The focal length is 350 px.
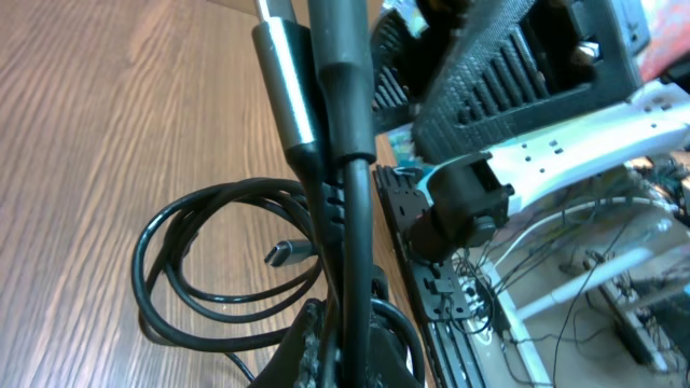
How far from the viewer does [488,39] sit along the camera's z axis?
0.354ft

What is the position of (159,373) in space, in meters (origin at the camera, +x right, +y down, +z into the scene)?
(-0.159, 0.152, 0.295)

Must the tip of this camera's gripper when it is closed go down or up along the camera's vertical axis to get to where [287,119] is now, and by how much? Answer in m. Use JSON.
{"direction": "up", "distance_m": 0.050}

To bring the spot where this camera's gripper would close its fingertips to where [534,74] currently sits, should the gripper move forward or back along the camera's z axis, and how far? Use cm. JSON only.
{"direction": "forward", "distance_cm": 2.0}

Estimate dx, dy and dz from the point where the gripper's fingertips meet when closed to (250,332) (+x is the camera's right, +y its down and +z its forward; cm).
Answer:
(-9.4, 10.3, 25.1)

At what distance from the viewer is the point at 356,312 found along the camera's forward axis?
0.235 feet

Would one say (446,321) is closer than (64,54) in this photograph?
Yes

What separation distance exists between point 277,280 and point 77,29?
0.471 meters

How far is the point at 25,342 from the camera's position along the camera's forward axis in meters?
0.273

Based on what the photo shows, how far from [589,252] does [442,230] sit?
2514 mm

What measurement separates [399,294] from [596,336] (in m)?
2.062

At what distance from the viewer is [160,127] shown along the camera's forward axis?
45.4 cm

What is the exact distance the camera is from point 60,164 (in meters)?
0.371

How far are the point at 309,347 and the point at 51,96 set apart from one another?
51.4 centimetres

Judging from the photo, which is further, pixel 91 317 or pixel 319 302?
pixel 91 317

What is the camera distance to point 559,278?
6.914 feet

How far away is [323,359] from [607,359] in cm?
236.9

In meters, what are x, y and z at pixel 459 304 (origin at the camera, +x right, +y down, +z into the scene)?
(0.142, 0.138, 0.438)

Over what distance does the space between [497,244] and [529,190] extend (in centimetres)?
154.2

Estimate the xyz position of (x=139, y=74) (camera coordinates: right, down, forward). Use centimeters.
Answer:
(-29.5, -17.1, 49.7)

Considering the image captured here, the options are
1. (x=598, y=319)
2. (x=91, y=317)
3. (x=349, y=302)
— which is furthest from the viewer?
(x=598, y=319)

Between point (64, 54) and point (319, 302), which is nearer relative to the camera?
point (319, 302)

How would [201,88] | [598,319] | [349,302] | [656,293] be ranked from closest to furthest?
1. [349,302]
2. [201,88]
3. [598,319]
4. [656,293]

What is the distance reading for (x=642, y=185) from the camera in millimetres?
1116

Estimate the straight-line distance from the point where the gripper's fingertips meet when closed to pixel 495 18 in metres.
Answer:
0.100

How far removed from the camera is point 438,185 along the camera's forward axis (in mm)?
385

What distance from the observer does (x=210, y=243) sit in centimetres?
38.6
